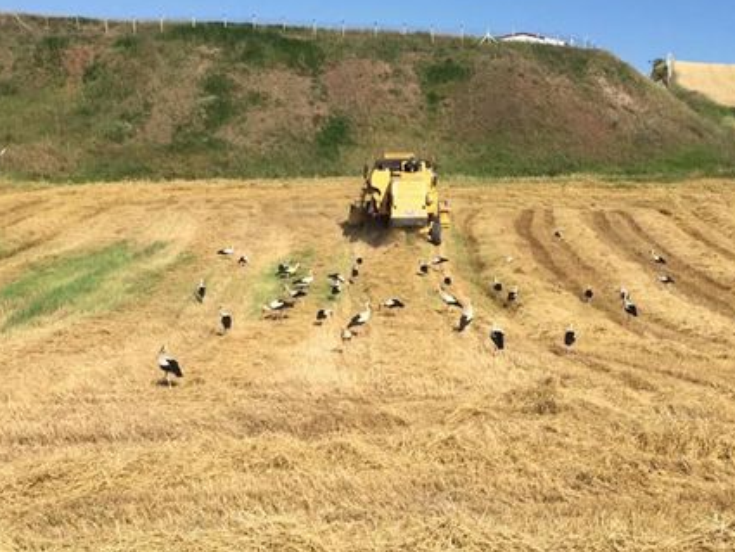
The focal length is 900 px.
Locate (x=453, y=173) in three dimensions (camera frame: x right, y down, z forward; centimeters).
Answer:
(460, -542, 4779)

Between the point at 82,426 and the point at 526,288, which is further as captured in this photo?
the point at 526,288

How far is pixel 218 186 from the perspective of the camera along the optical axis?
133 feet

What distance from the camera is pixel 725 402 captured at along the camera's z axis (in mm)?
11226

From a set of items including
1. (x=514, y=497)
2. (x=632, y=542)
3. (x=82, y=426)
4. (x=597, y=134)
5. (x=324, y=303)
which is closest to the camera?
(x=632, y=542)

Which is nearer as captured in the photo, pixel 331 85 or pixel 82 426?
pixel 82 426

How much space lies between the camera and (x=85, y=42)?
60.1m

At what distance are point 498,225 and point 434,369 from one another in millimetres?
17116

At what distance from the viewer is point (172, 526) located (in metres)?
7.81

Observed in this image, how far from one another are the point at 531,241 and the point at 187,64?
36543 millimetres

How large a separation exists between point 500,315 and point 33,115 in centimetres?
4097

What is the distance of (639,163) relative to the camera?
165 feet

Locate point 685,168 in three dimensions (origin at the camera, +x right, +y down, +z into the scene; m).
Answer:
(17.61, -5.94, 48.96)

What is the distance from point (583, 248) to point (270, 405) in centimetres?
1643

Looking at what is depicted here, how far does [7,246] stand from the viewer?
25.8 m

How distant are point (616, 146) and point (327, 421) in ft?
147

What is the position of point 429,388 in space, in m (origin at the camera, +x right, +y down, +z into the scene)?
(0.86, 1.55, 12.47)

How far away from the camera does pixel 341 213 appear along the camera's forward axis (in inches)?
1283

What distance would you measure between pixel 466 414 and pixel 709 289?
11.7 meters

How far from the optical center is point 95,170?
154 feet

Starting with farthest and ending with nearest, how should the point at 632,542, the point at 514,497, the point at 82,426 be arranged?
the point at 82,426
the point at 514,497
the point at 632,542

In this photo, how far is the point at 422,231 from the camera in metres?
27.9

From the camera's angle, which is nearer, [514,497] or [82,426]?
[514,497]
